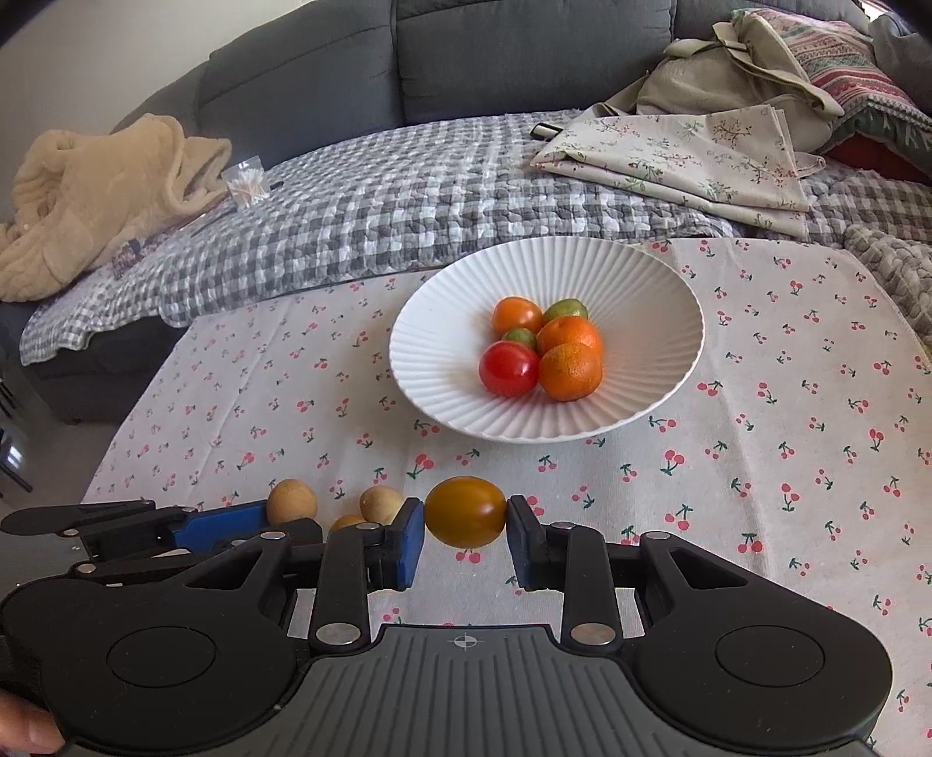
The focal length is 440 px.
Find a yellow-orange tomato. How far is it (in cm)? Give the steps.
Location: (465, 510)
Opposite edges: (464, 476), (464, 549)
Size in the image = 549 - 476 = 73 px
Physical size ≈ 2.4 cm
Depth = focal length × physical size / size in the image = 440 × 2.4 / 73 = 14.5 cm
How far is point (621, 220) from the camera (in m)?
0.375
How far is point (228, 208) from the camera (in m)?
0.744
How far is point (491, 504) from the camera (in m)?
0.135
